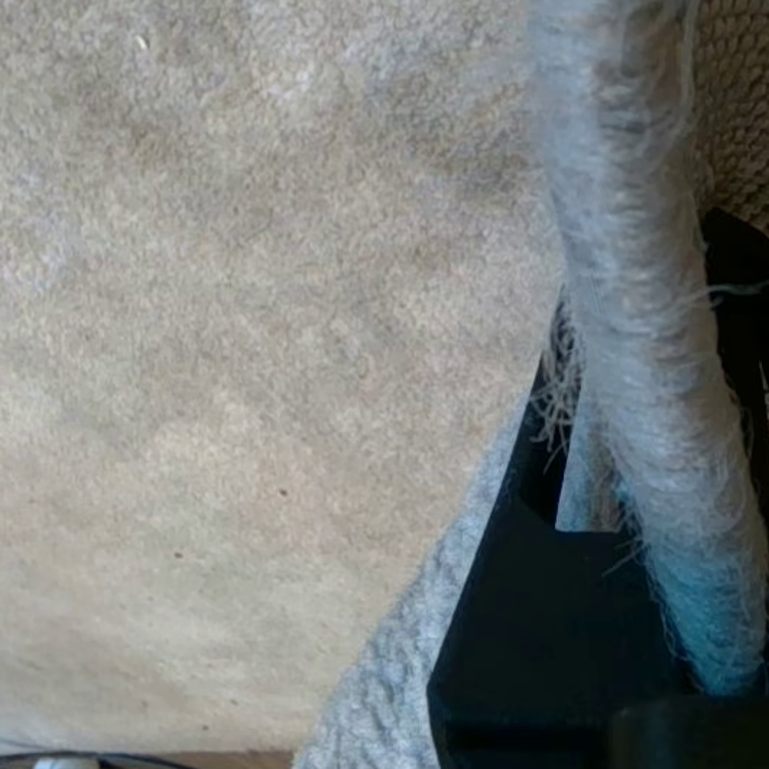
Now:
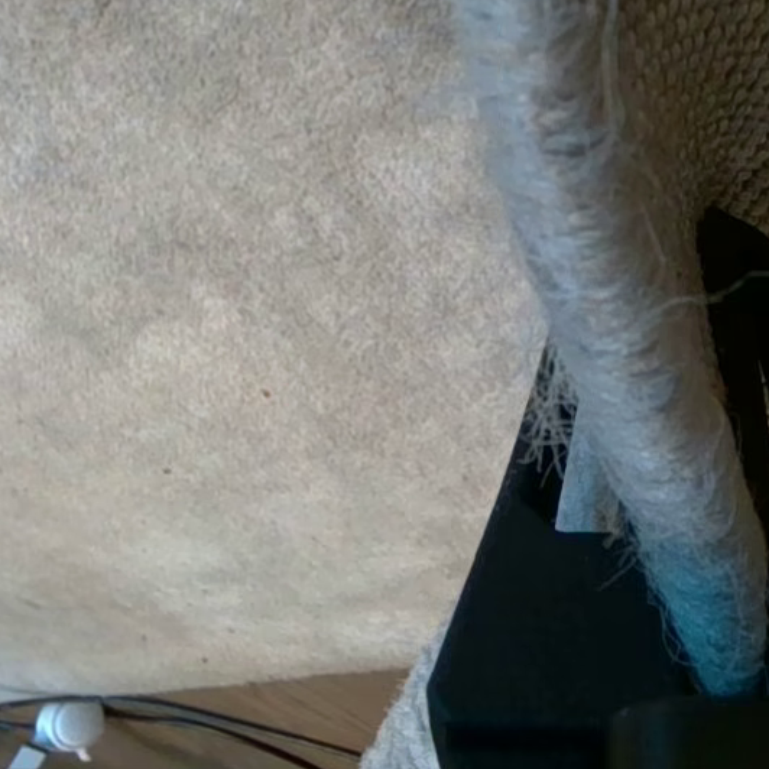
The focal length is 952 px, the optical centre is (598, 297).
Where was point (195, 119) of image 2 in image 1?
[227, 243]
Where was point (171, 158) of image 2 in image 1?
[200, 276]
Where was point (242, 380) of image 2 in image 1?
[259, 479]
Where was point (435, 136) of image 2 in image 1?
[468, 273]
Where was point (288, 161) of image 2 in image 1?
[318, 287]
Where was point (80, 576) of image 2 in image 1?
[83, 642]
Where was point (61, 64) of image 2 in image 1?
[94, 185]
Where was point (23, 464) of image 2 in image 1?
[33, 539]
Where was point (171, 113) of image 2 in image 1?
[202, 236]
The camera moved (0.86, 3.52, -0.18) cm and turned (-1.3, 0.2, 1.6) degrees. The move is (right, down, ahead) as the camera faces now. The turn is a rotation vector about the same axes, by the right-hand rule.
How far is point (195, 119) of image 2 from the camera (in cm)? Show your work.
Match in image 1: (227, 243)
Lens distortion: small
Without the rotation = (227, 243) rotated by (1.3, -0.2, -1.6) degrees = (221, 232)
Parallax in y = 232 - 119 = 113 px
Pixels from centre = 232 - 297 = -65 px
Depth = (focal length * move down - pixels from centre * move ahead) / parallax = (952 * 3.52 - (-65) * (-0.18)) / 113 = (3351.04 - 11.7) / 113 = 3339.34 / 113 = 29.6 cm
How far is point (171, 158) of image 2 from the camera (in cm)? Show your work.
Match in image 1: (200, 276)
Lens distortion: small
Without the rotation = (200, 276) rotated by (1.3, -0.2, -1.6) degrees = (195, 266)
Parallax in y = 266 - 158 = 108 px
Pixels from centre = 266 - 297 = -31 px
Depth = (focal length * move down - pixels from centre * move ahead) / parallax = (952 * 3.52 - (-31) * (-0.18)) / 108 = (3351.04 - 5.58) / 108 = 3345.46 / 108 = 31.0 cm
